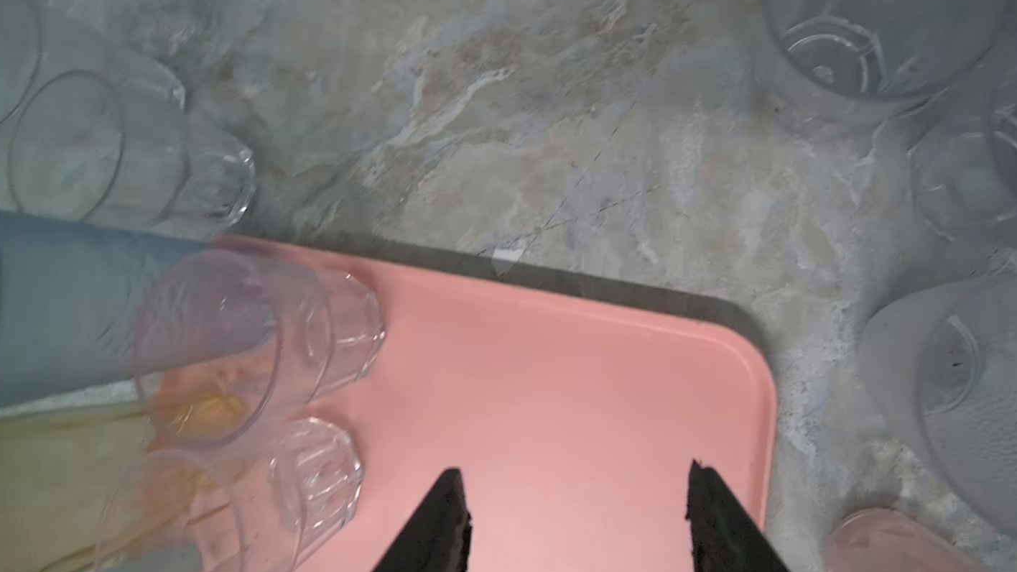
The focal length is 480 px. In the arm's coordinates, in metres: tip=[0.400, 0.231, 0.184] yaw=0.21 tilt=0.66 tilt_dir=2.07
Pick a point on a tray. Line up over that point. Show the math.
Tray: pixel (572, 399)
Where the gripper would land: (635, 374)
Gap right in the picture ≈ -0.036 m
Gap up in the picture ≈ -0.014 m
Picture right, in the arm's axes = (cos(yaw), sin(yaw)) = (cos(0.21), sin(0.21)) = (0.978, 0.208)
Picture up, in the arm's axes = (-sin(yaw), cos(yaw)) = (-0.208, 0.978)
Move = gap right × picture right + gap up × picture up = -0.036 × (0.978, 0.208) + (-0.014) × (-0.208, 0.978) = (-0.032, -0.021) m
New position = tip + move = (0.400, 0.231) + (-0.032, -0.021) = (0.368, 0.210) m
Distance to move = √((-0.032)² + (-0.021)²) = 0.038 m
Already lined up (within 0.02 m)? 0.038 ≥ 0.02, so no
